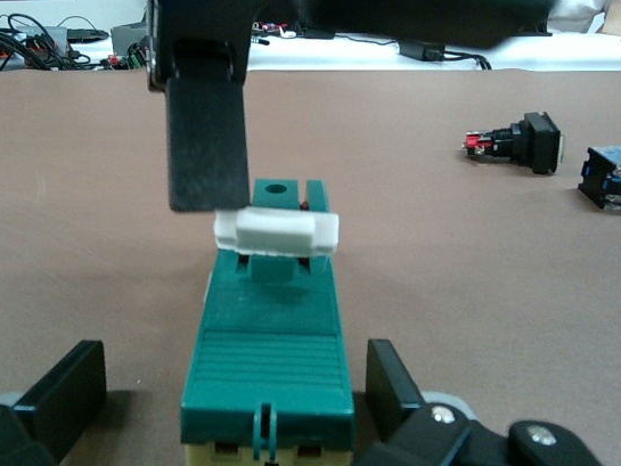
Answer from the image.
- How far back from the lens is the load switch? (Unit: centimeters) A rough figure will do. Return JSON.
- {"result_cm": 13}
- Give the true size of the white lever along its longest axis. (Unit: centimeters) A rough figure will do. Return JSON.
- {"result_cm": 4}
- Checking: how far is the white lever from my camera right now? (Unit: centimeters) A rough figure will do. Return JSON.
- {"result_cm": 13}
